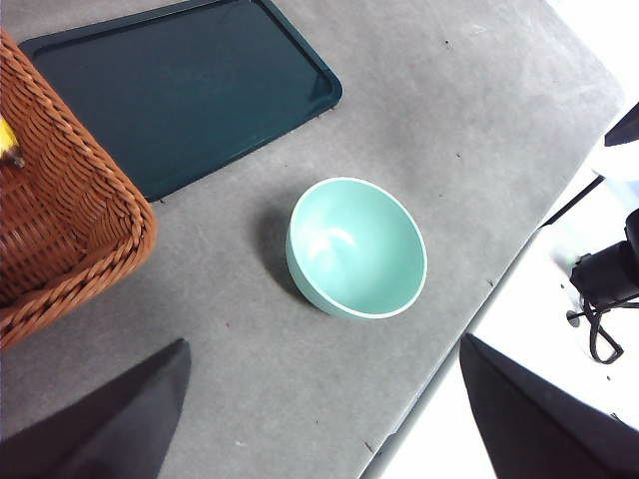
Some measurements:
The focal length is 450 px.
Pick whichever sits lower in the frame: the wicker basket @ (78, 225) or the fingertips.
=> The fingertips
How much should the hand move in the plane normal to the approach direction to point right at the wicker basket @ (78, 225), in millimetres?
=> 168 left; 27 down
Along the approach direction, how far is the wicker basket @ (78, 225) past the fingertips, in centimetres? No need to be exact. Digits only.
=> 19
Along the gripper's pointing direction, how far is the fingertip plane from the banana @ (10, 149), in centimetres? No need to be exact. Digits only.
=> 18
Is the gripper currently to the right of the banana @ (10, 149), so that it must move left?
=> Yes
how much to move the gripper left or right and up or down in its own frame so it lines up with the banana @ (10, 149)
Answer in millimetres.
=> 199 left; 25 up
